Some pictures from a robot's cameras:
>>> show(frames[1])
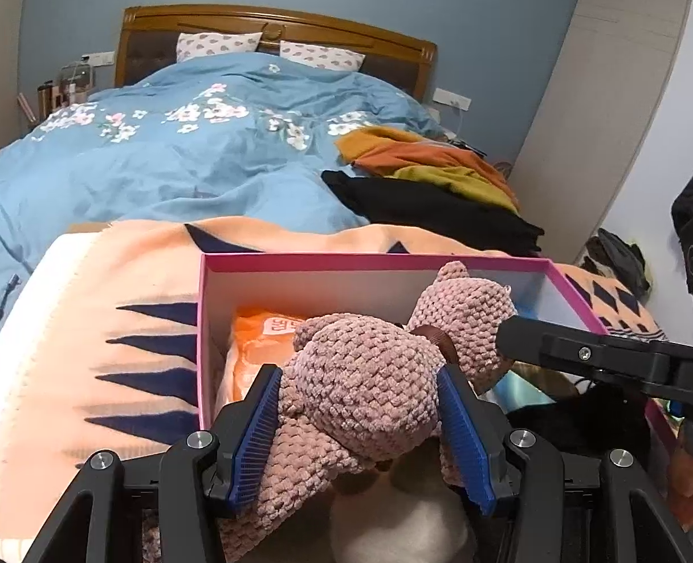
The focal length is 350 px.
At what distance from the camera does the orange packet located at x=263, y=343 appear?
7.7 inches
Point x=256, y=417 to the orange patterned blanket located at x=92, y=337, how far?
9.7 inches
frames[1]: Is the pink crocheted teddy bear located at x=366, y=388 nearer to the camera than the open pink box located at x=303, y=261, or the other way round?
The pink crocheted teddy bear
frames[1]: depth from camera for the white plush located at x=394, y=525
4.8 inches
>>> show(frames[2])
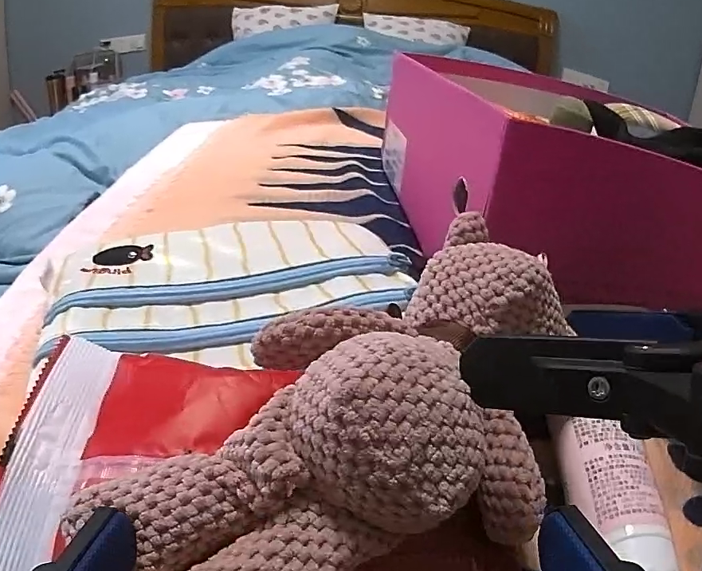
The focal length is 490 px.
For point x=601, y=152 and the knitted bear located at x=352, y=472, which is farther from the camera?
Point x=601, y=152
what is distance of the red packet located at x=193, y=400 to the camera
6.1 inches
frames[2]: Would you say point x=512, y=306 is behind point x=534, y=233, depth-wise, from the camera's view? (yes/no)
No
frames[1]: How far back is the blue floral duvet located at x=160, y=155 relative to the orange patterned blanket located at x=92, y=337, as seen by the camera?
15.1 inches
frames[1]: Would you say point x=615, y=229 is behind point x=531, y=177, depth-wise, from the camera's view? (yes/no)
No
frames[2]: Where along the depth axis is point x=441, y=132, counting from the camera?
10.3 inches
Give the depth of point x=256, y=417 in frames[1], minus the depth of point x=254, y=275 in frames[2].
-5.9 inches
